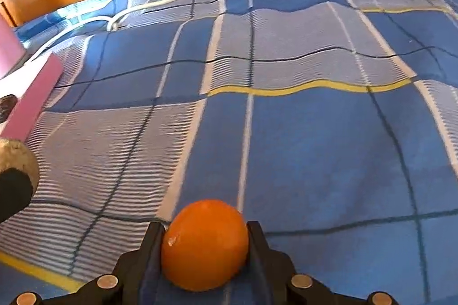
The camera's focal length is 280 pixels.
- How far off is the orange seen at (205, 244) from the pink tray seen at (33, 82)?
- Roughly 0.263m.
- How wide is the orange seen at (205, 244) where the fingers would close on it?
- Probably around 0.034m.
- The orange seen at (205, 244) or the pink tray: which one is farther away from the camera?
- The pink tray is the more distant one.
